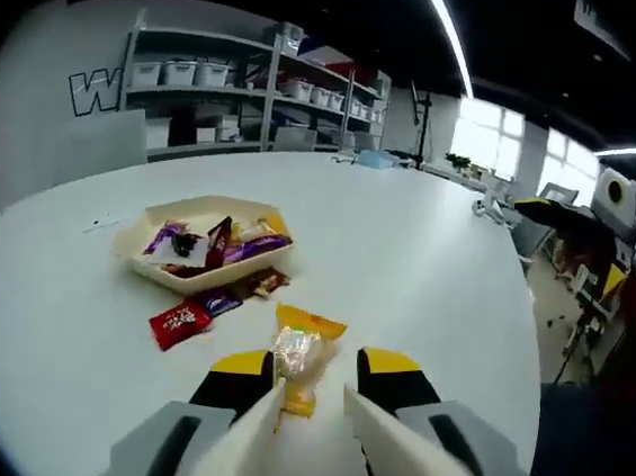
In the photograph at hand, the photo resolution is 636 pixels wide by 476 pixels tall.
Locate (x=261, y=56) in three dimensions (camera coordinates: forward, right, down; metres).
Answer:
(2.092, -0.625, -2.084)

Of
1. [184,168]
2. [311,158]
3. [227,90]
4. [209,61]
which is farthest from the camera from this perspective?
[209,61]

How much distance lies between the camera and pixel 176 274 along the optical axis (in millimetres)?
169

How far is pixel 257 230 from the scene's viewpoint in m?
0.262

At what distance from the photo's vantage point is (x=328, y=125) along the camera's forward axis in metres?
3.582

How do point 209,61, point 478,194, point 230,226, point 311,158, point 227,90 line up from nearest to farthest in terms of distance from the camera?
point 230,226 → point 311,158 → point 478,194 → point 227,90 → point 209,61

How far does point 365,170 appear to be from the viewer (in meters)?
1.068

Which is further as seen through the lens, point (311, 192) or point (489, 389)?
point (311, 192)

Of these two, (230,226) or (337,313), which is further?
(230,226)

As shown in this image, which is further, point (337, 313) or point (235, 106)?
point (235, 106)

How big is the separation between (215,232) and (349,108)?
134.96 inches

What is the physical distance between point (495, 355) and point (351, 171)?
2.923ft

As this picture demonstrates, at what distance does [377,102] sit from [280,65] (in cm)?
242.5

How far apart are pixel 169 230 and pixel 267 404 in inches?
9.26

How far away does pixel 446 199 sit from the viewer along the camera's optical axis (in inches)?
31.05

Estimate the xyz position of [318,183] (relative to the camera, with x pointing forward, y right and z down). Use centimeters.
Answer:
(64.6, 0.0, -14.9)

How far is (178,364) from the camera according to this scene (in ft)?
0.405

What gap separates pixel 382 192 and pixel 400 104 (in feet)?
17.828

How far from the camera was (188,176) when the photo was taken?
578 millimetres

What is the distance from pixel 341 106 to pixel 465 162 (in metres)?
2.082

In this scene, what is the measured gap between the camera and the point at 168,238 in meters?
0.214

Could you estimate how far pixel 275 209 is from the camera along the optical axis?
0.316m

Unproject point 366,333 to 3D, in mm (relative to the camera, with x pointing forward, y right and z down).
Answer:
(181, 40, 78)
